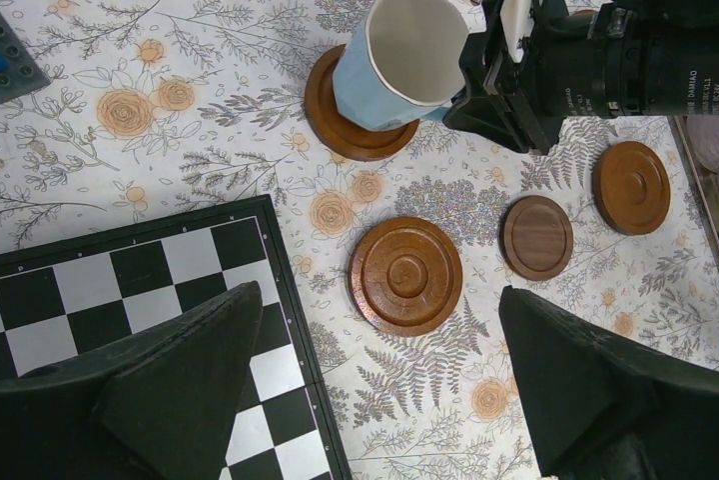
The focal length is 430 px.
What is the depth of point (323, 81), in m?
0.380
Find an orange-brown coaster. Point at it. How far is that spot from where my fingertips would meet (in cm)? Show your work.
Where the fingertips would meet: pixel (381, 298), depth ≈ 14.9 cm
Orange-brown coaster: pixel (404, 260), depth ≈ 39.9 cm
Forward = object depth - fingertip depth = 39.9 - 14.9 = 25.0 cm
Right of the fingertips ≈ 1.8 cm
Down from the fingertips ≈ -0.4 cm
Straight-line distance = √(forward² + right² + down²) = √(25.0² + 1.8² + (-0.4)²) = 25.1 cm
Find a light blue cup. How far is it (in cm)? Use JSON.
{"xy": [398, 67], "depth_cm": 33.4}
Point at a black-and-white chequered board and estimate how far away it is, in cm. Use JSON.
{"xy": [63, 295], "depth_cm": 29.8}
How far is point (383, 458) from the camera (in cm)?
38.4
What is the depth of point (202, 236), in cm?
33.1
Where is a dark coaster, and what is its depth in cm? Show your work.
Location: (536, 235)
Opposite edges: (537, 196), (537, 280)
Apparent span = 280 - 196 = 84 px
Actual span ≈ 8.8 cm
Distance from the camera = focal length · actual span / apparent span = 430 · 8.8 / 84 = 45.0 cm
